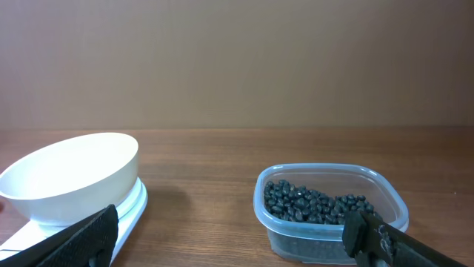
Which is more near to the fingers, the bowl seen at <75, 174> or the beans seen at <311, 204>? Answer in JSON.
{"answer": "beans"}

